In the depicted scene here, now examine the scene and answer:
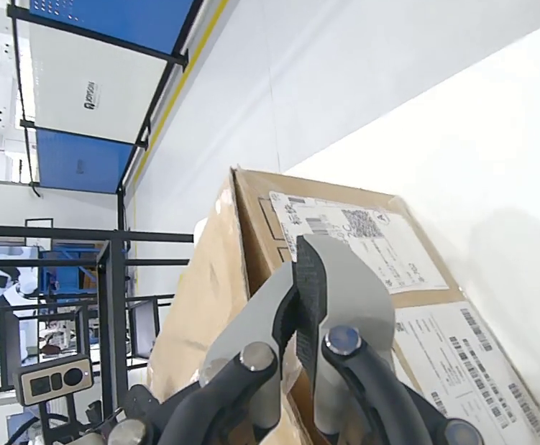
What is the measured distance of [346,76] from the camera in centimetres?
125.2

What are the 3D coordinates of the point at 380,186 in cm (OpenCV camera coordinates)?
(10.1, -2.9, 32.3)

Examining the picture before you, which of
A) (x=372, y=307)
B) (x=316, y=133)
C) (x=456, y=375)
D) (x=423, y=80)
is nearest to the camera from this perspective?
(x=372, y=307)

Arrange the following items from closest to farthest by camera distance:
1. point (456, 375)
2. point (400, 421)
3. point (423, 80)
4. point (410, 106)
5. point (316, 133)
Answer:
point (400, 421) < point (456, 375) < point (410, 106) < point (423, 80) < point (316, 133)

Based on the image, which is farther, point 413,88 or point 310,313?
point 413,88

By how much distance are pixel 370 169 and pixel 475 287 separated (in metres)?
0.147

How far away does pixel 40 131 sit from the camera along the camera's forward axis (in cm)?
328.5

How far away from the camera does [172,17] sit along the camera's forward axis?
246.7 centimetres

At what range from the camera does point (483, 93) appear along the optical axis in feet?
0.798

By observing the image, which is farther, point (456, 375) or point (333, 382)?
point (456, 375)

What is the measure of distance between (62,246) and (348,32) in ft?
11.027

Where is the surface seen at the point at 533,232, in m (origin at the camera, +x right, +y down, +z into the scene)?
(0.175, 0.009, 0.212)

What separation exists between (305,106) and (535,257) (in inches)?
52.06

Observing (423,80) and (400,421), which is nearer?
(400,421)

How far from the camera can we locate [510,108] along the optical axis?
0.746 ft

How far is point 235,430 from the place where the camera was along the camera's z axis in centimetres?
7.4

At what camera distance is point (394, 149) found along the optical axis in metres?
0.311

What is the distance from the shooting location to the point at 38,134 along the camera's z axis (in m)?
3.312

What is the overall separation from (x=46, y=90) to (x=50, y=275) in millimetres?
1692

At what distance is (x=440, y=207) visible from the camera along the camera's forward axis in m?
0.271

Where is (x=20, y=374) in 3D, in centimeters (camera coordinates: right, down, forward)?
(-23.8, 14.7, 33.7)

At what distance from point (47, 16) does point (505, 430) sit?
9.874 ft

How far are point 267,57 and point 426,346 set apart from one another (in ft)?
5.778
